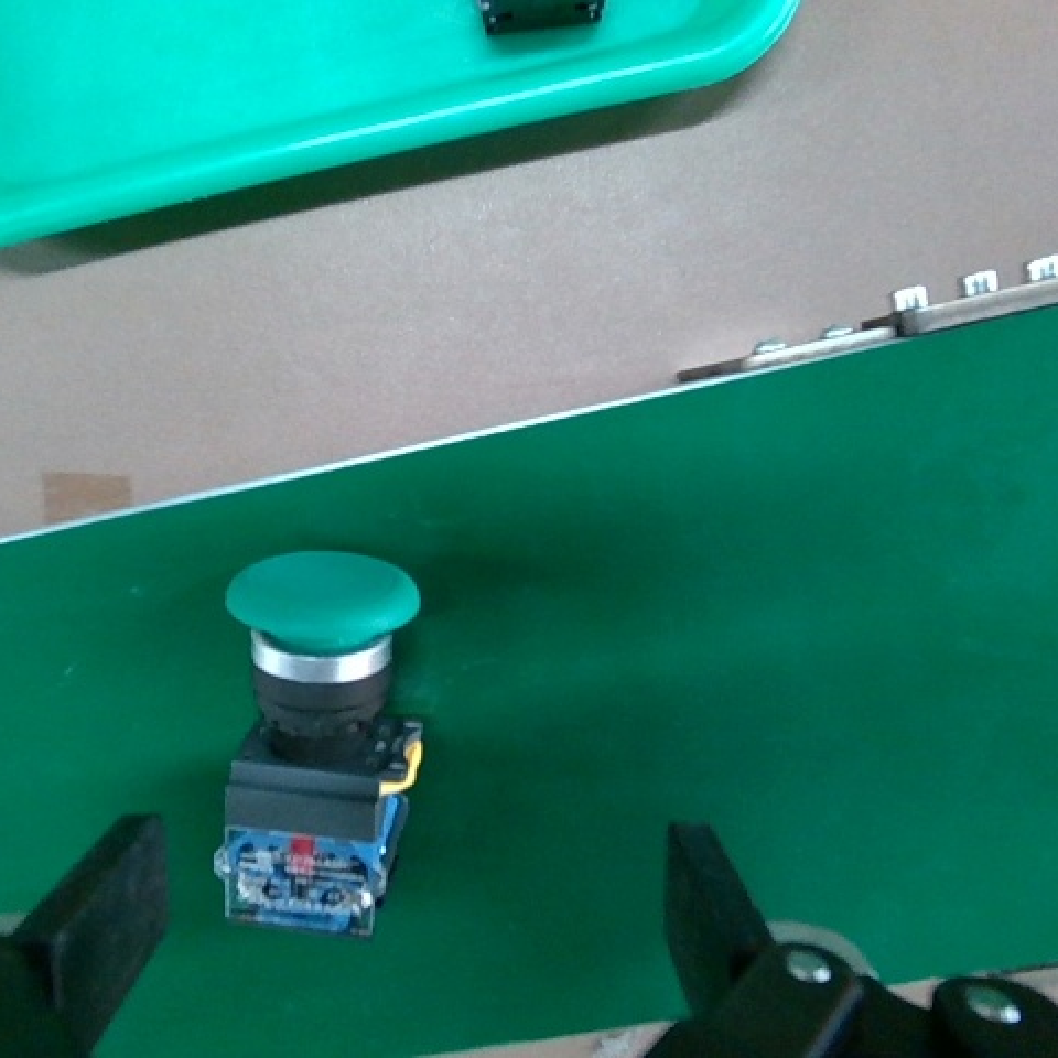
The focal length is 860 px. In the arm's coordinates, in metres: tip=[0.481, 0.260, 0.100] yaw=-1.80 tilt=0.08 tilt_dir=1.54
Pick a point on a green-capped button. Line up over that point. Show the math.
Green-capped button: pixel (318, 730)
Where the gripper would land: (444, 768)
Gap right in the image ≈ -0.022 m
Gap up in the image ≈ 0.019 m
Image right, in the arm's axes = (cos(yaw), sin(yaw)) = (cos(-1.80), sin(-1.80)) = (-0.227, -0.974)
Image up, in the arm's axes = (-sin(yaw), cos(yaw)) = (0.974, -0.227)
Move = gap right × image right + gap up × image up = -0.022 × (-0.227, -0.974) + 0.019 × (0.974, -0.227) = (0.024, 0.017) m
Target = tip + move = (0.481, 0.260) + (0.024, 0.017) = (0.505, 0.277) m
Length of the move = √(0.024² + 0.017²) = 0.029 m
Lined up before the move (within 0.02 m)? 0.029 ≥ 0.02, so no
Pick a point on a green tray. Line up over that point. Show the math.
Green tray: pixel (210, 135)
Where the gripper would land: (444, 768)
Gap right in the image ≈ -0.072 m
Gap up in the image ≈ 0.163 m
Image right, in the arm's axes = (cos(yaw), sin(yaw)) = (cos(-1.80), sin(-1.80)) = (-0.227, -0.974)
Image up, in the arm's axes = (-sin(yaw), cos(yaw)) = (0.974, -0.227)
Move = gap right × image right + gap up × image up = -0.072 × (-0.227, -0.974) + 0.163 × (0.974, -0.227) = (0.175, 0.033) m
Target = tip + move = (0.481, 0.260) + (0.175, 0.033) = (0.656, 0.293) m
Length of the move = √(0.175² + 0.033²) = 0.178 m
Lined up before the move (within 0.02 m)? 0.178 ≥ 0.02, so no
